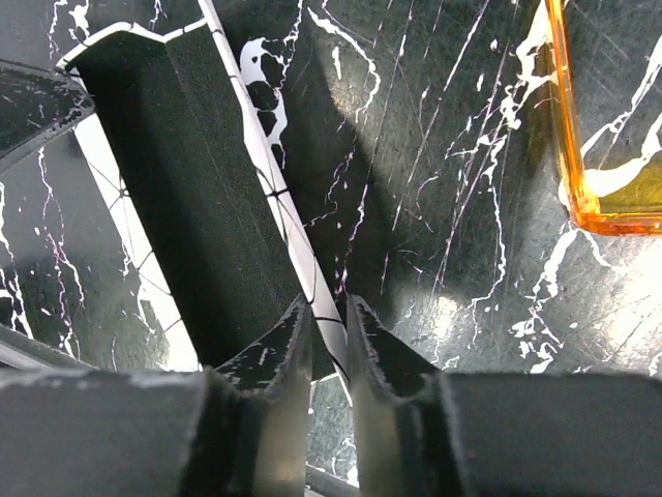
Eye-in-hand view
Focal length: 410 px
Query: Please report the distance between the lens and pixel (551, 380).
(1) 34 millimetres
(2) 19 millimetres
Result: (1) 34 millimetres
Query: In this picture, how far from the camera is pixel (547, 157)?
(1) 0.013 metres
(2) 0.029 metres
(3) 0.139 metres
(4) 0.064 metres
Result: (3) 0.139 metres
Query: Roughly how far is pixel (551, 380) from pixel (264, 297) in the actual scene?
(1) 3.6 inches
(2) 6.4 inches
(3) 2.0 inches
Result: (2) 6.4 inches
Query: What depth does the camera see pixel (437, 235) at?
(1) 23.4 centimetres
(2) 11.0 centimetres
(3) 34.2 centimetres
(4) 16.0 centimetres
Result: (4) 16.0 centimetres
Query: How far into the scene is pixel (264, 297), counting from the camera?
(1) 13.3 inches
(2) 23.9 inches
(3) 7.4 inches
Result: (3) 7.4 inches
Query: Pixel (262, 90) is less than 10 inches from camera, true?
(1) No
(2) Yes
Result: (2) Yes
